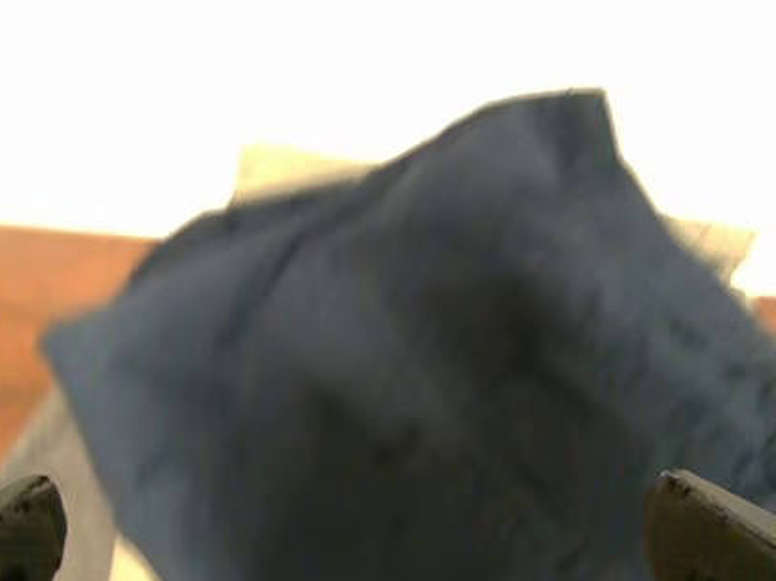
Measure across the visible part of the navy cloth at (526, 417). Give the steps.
Real size ~ 26.3 cm
Edge pixels: (153, 563), (759, 327)
Apparent size = sqrt((759 - 153)**2 + (563 - 327)**2) = 650 px
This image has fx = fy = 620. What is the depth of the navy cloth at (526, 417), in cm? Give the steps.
Depth = focal length * real size / apparent size = 620 * 26.3 / 650 = 25.1 cm
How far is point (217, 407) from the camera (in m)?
0.230
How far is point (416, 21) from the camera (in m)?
0.248
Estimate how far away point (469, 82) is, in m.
0.264
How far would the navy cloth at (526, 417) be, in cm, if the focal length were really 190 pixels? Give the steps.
Depth = focal length * real size / apparent size = 190 * 26.3 / 650 = 7.7 cm
